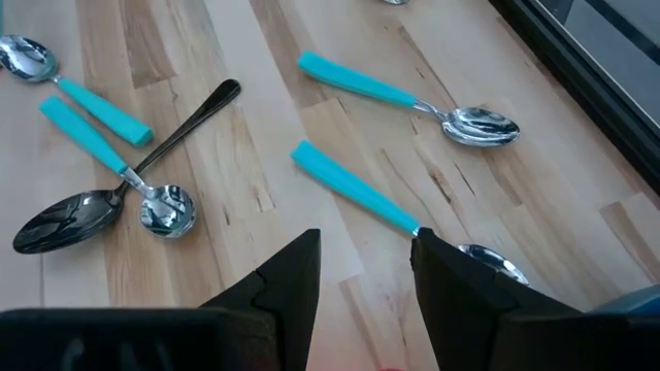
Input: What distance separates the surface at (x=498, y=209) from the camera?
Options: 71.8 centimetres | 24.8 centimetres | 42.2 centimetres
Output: 24.8 centimetres
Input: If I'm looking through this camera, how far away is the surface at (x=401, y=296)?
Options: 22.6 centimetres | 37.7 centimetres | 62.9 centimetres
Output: 22.6 centimetres
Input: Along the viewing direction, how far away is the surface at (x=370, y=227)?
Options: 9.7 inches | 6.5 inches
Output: 9.7 inches
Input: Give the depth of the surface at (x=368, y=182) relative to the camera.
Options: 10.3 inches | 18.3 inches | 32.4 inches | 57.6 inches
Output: 10.3 inches
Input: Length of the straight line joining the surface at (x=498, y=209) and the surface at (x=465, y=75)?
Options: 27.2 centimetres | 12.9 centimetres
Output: 12.9 centimetres
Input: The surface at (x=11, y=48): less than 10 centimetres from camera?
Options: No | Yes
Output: No
